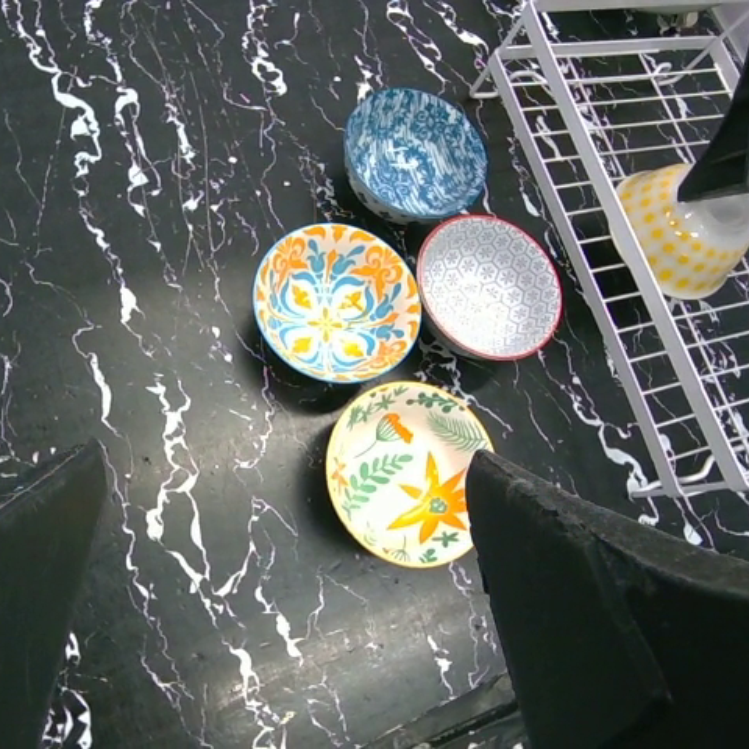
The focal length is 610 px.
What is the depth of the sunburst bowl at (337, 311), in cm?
44.4
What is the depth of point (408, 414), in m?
0.442
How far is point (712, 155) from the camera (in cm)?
42.2
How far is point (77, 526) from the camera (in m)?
0.127
